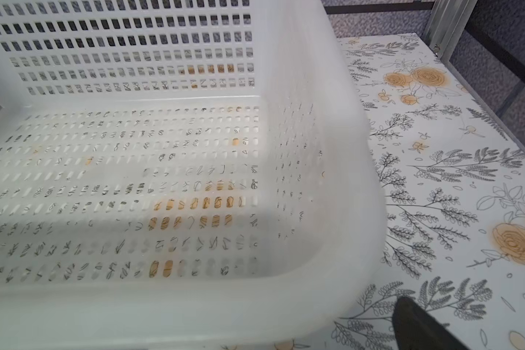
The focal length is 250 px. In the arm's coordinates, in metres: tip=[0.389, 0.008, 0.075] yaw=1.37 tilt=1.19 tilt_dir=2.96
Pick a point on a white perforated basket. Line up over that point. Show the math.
White perforated basket: at (150, 201)
Spot straight below the gripper: (275, 344)
Gap right in the picture ≈ -0.101 m
Gap up in the picture ≈ 0.091 m
Picture right, in the arm's axes = (cos(yaw), sin(yaw)) = (cos(1.37), sin(1.37)) = (0.199, 0.980)
Picture up, in the arm's axes = (-sin(yaw), cos(yaw)) = (-0.980, 0.199)
Move = gap right × picture right + gap up × picture up = -0.101 × (0.199, 0.980) + 0.091 × (-0.980, 0.199) = (-0.109, -0.081) m
Target = tip + move = (0.389, 0.008) + (-0.109, -0.081) = (0.280, -0.073) m
Distance to move = √((-0.109)² + (-0.081)²) = 0.136 m
Lined up to begin with (within 0.02 m)? 0.136 ≥ 0.02, so no
